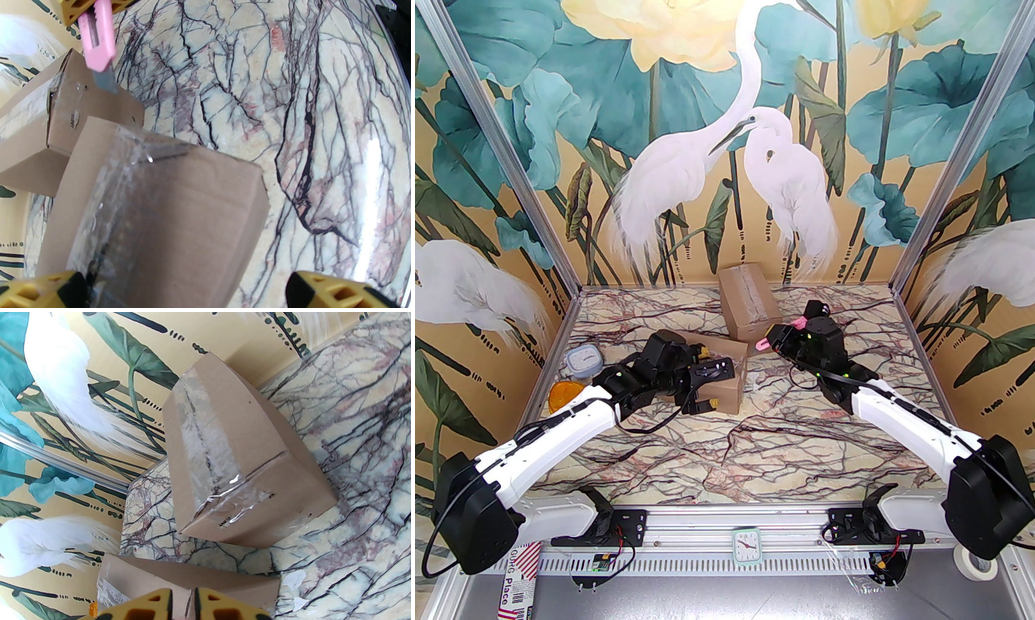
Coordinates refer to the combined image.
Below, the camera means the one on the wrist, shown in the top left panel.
From where the picture was taken, the pink utility knife at pixel (x=97, y=38) is about 12.1 cm away.
Measured against the claw, the pink utility knife at pixel (x=97, y=38) lies left.
The vertical component of the pink utility knife at pixel (x=97, y=38)'s offset from the gripper axis, in the wrist image, is 10.2 cm up.
